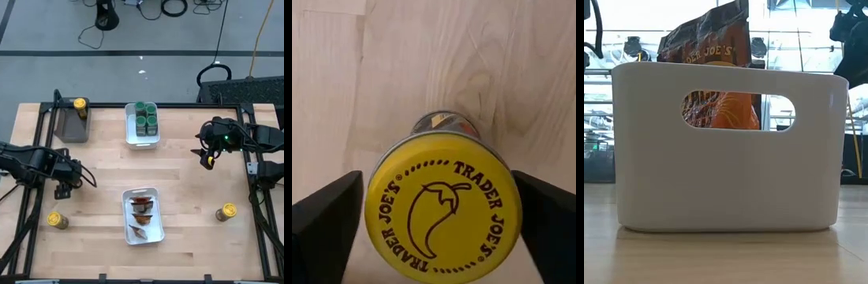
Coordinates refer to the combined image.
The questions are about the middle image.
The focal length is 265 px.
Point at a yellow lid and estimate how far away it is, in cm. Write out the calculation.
Location: (443, 204)
Edges: (381, 256), (500, 158)
Apparent size = √((500 − 381)² + (256 − 158)²) = 154 px
Physical size ≈ 4.5 cm
Distance = focal length × physical size ÷ apparent size = 265 × 4.5 ÷ 154 = 7.7 cm
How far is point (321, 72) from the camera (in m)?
0.18
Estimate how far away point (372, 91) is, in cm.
18.1
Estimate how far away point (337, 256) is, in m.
0.08
